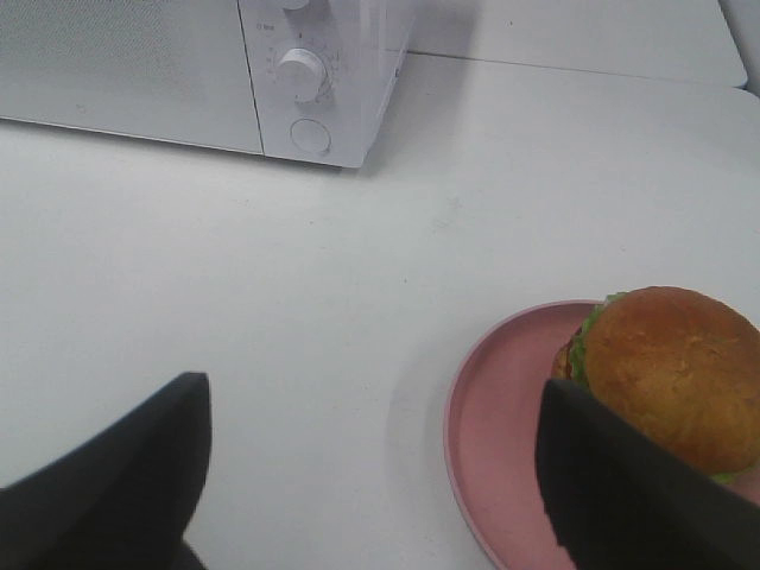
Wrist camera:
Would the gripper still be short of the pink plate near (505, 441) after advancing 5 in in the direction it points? Yes
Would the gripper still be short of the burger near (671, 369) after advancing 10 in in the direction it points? No
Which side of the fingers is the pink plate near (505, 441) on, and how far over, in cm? 8.1 cm to the right
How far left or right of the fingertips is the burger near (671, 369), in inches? 5.5 in to the right
